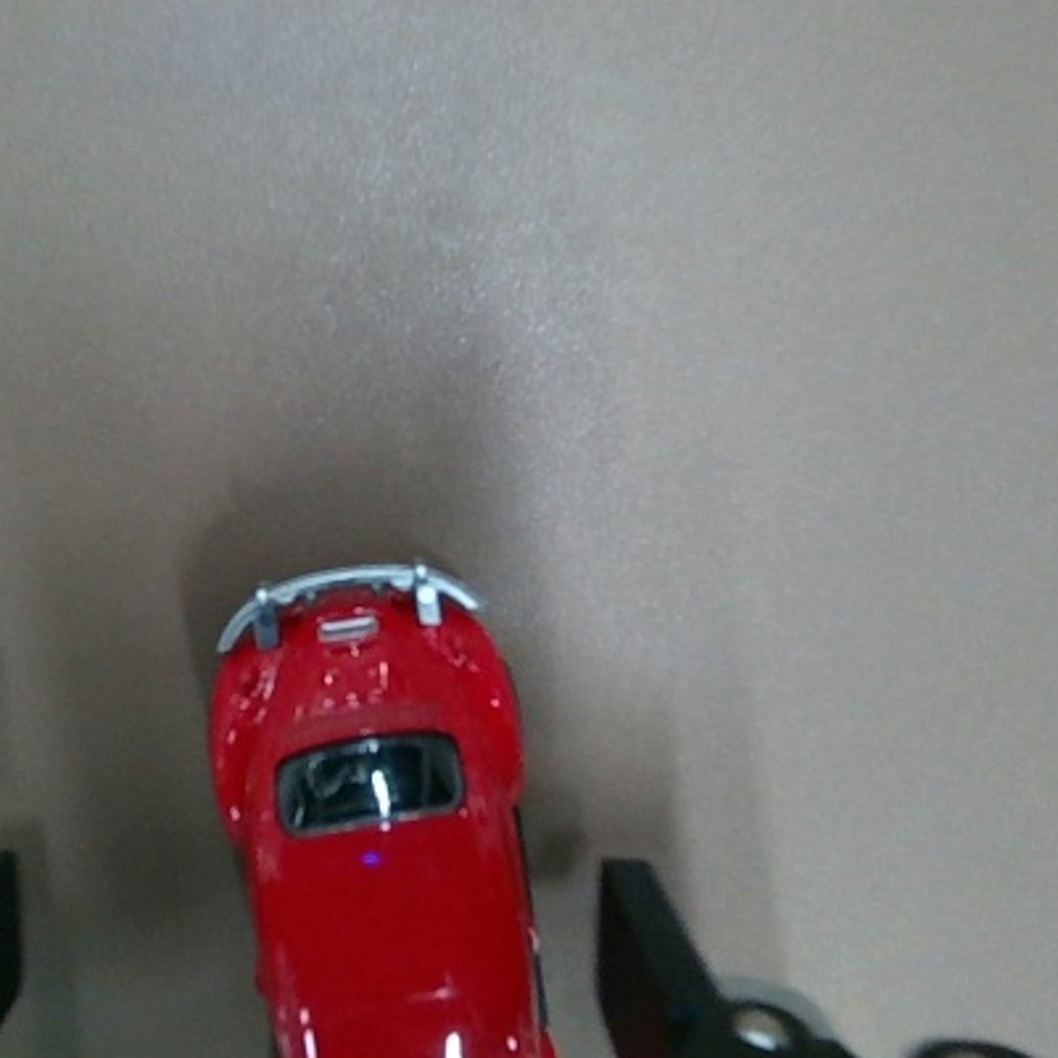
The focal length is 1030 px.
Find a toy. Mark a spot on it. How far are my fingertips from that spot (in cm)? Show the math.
Where the fingertips would meet: pixel (319, 887), depth ≈ 16.4 cm
Toy: pixel (365, 721), depth ≈ 13.2 cm
Forward = object depth − fingertip depth = 13.2 − 16.4 = -3.2 cm
Right of the fingertips ≈ 0.8 cm
Down from the fingertips ≈ -3.3 cm
Total distance = √(forward² + right² + down²) = √((-3.2)² + 0.8² + (-3.3)²) = 4.7 cm
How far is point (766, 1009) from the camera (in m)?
0.11
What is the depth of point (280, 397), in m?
0.15
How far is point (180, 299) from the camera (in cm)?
15.2
